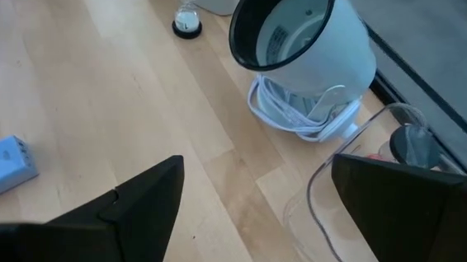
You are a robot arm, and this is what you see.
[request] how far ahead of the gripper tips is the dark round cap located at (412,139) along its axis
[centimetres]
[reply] around 14.1 cm
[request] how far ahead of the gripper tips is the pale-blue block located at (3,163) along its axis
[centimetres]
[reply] around 14.0 cm
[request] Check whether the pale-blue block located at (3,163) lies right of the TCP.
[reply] nope
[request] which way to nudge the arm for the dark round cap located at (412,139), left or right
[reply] right
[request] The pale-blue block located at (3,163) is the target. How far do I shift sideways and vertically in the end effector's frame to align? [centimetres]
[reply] 24.4 cm to the left, 7.7 cm down
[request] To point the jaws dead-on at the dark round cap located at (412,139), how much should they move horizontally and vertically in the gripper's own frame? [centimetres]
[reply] 16.0 cm to the right, 5.1 cm down
